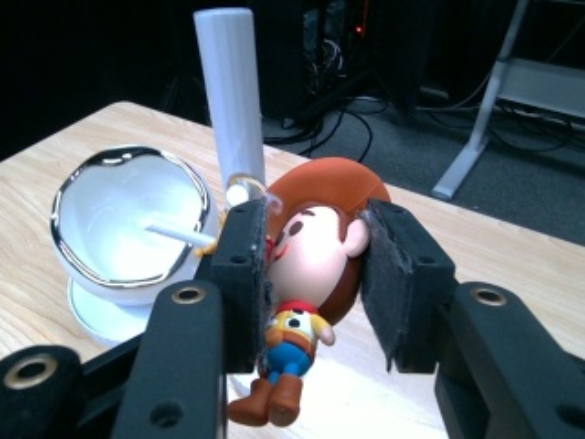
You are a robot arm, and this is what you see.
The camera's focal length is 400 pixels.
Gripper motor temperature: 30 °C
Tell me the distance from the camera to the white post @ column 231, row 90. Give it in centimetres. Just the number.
14.4
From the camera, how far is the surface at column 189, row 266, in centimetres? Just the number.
30.7
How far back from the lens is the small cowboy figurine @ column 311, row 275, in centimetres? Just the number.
9.5
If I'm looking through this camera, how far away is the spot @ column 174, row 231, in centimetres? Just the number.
20.3
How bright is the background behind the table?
Mostly dark
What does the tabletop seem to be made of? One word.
Wood
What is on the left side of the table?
A white cup with a shiny silver rim
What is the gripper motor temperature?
The gripper motor temperature is 30 °C.
